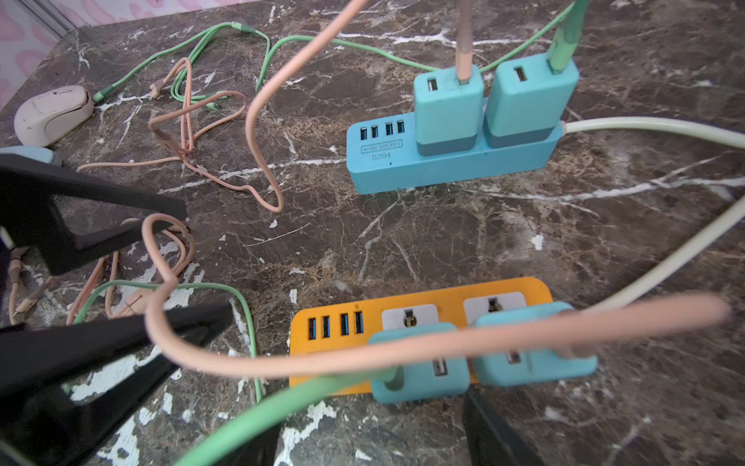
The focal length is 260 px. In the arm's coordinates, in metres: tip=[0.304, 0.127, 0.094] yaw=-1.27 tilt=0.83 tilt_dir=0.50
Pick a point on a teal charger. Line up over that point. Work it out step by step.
Teal charger: at (440, 377)
Going straight down, the gripper lands at: (371, 382)
Error right in the image ≈ 0.025 m
Error up in the image ≈ 0.001 m
Image right, in the arm's axes = (cos(yaw), sin(yaw)) = (cos(-1.27), sin(-1.27)) = (0.296, -0.955)
Image up, in the arm's axes = (-sin(yaw), cos(yaw)) = (0.955, 0.296)
Move = error right × image right + error up × image up = 0.025 × (0.296, -0.955) + 0.001 × (0.955, 0.296) = (0.008, -0.024) m
Goal = tip + move = (0.304, 0.127) + (0.008, -0.024) = (0.312, 0.103) m
Distance to move = √(0.008² + (-0.024)²) = 0.025 m
Already lined up (within 0.02 m)? 0.025 ≥ 0.02, so no
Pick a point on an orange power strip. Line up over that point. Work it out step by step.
Orange power strip: at (340, 326)
Going straight down, the gripper lands at: (371, 382)
Error right in the image ≈ -0.034 m
Error up in the image ≈ 0.020 m
Image right, in the arm's axes = (cos(yaw), sin(yaw)) = (cos(-1.27), sin(-1.27)) = (0.296, -0.955)
Image up, in the arm's axes = (-sin(yaw), cos(yaw)) = (0.955, 0.296)
Move = error right × image right + error up × image up = -0.034 × (0.296, -0.955) + 0.020 × (0.955, 0.296) = (0.009, 0.038) m
Goal = tip + move = (0.304, 0.127) + (0.009, 0.038) = (0.313, 0.165) m
Distance to move = √(0.009² + 0.038²) = 0.039 m
Already lined up (within 0.02 m)? 0.039 ≥ 0.02, so no
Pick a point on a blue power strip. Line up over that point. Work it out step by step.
Blue power strip: at (386, 166)
Going straight down, the gripper lands at: (371, 382)
Error right in the image ≈ -0.003 m
Error up in the image ≈ 0.131 m
Image right, in the arm's axes = (cos(yaw), sin(yaw)) = (cos(-1.27), sin(-1.27)) = (0.296, -0.955)
Image up, in the arm's axes = (-sin(yaw), cos(yaw)) = (0.955, 0.296)
Move = error right × image right + error up × image up = -0.003 × (0.296, -0.955) + 0.131 × (0.955, 0.296) = (0.124, 0.042) m
Goal = tip + move = (0.304, 0.127) + (0.124, 0.042) = (0.428, 0.169) m
Distance to move = √(0.124² + 0.042²) = 0.131 m
Already lined up (within 0.02 m)? 0.131 ≥ 0.02, so no
